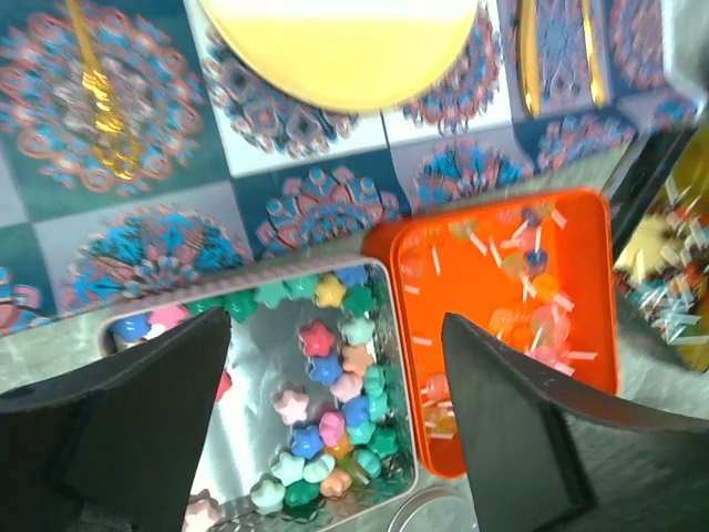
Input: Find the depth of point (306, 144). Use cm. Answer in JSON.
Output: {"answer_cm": 30.0}
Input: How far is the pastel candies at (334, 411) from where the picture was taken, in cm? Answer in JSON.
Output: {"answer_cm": 31.7}
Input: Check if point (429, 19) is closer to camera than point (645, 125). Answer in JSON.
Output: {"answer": true}
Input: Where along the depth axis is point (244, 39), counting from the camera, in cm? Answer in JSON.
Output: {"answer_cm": 27.1}
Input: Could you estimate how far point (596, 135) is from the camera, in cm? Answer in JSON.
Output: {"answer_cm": 37.3}
